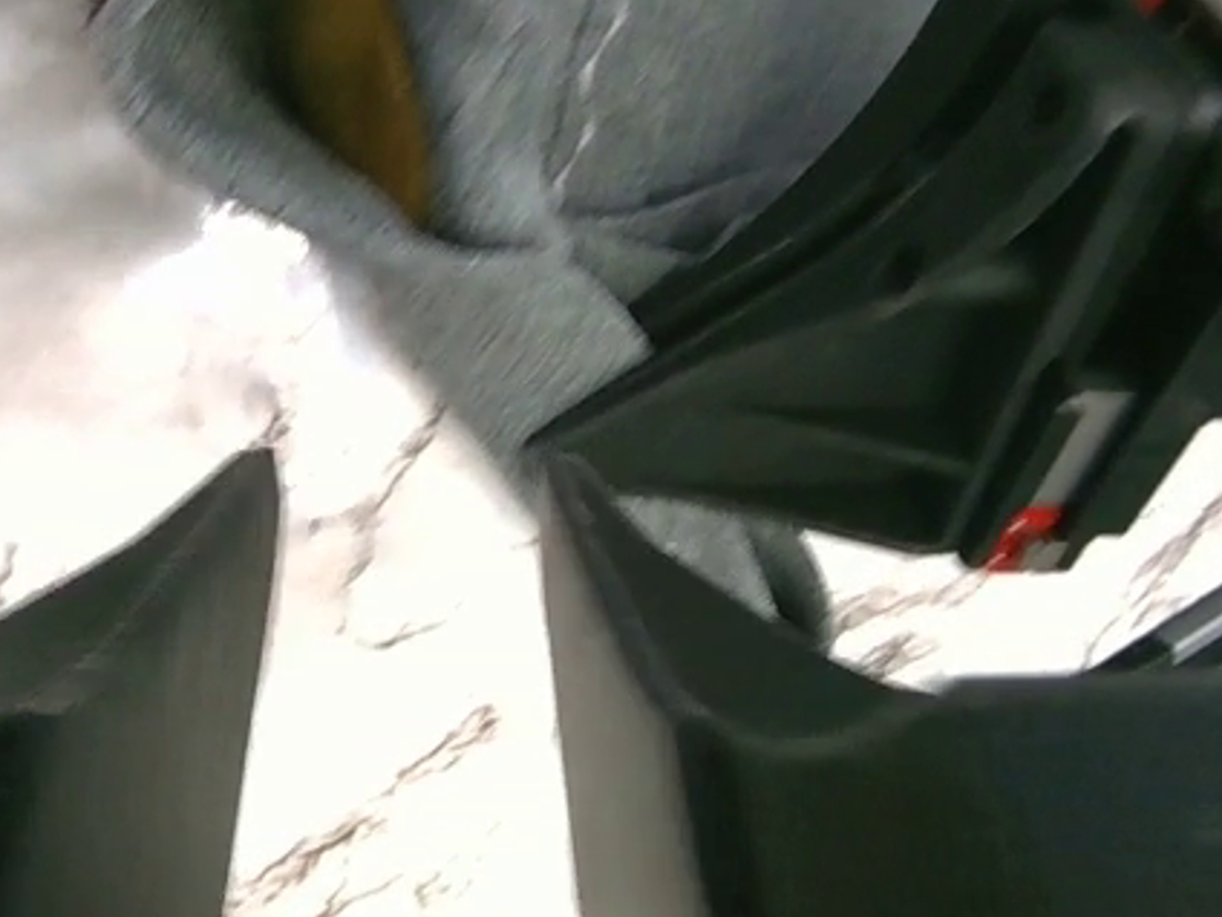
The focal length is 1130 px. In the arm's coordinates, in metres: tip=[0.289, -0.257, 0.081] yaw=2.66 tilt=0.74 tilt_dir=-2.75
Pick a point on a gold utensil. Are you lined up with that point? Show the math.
Gold utensil: pixel (353, 73)
Spot straight below the gripper: (230, 337)
Offset right in the picture ≈ 0.008 m
Offset up in the picture ≈ 0.050 m
Picture right, in the arm's axes = (cos(yaw), sin(yaw)) = (cos(2.66), sin(2.66)) = (-0.886, 0.463)
Picture up, in the arm's axes = (-sin(yaw), cos(yaw)) = (-0.463, -0.886)
Move = offset right × picture right + offset up × picture up = 0.008 × (-0.886, 0.463) + 0.050 × (-0.463, -0.886) = (-0.030, -0.041) m
New position = tip + move = (0.289, -0.257) + (-0.030, -0.041) = (0.259, -0.298) m
Length of the move = √((-0.030)² + (-0.041)²) = 0.051 m
Lined up (within 0.02 m)? 0.051 ≥ 0.02, so no
